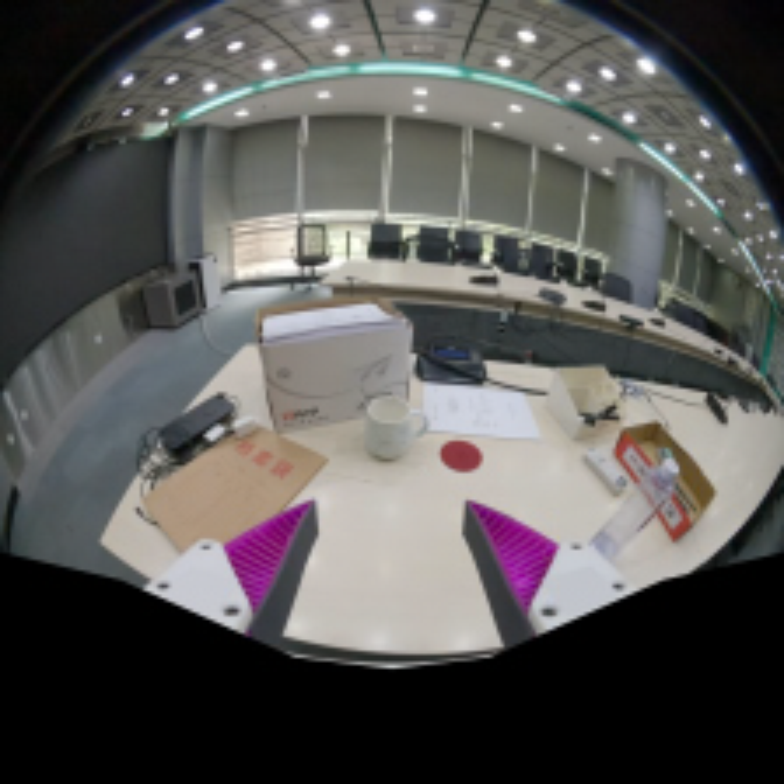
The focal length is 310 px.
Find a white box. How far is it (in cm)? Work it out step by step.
Position in the image: (334, 355)
Endpoints: (263, 374), (412, 353)
Apparent size = √((412 − 263)² + (374 − 353)²) = 150 px
True size ≈ 31.3 cm
Distance = focal length × true size ÷ apparent size = 310 × 31.3 ÷ 150 = 64.7 cm
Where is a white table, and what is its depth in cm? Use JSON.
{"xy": [386, 561], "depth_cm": 41.7}
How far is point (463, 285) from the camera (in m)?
1.943
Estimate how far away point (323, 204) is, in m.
4.210
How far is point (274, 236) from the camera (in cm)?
435.4
